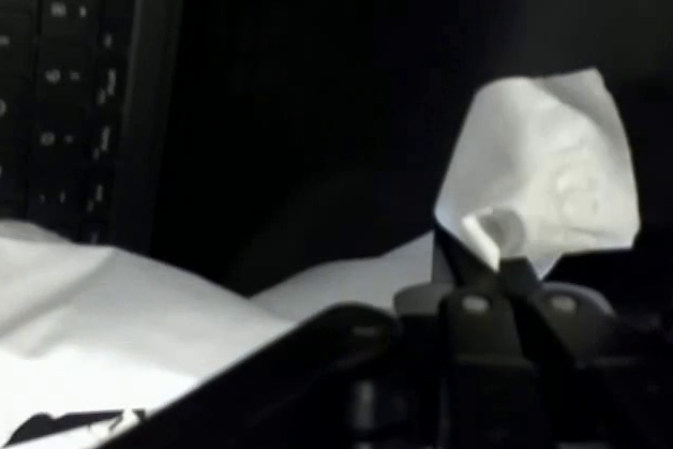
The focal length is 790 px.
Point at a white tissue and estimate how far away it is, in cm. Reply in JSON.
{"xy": [538, 189], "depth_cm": 15.5}
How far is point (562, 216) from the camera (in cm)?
15.5
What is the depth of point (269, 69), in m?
0.249
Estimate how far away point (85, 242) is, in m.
0.253
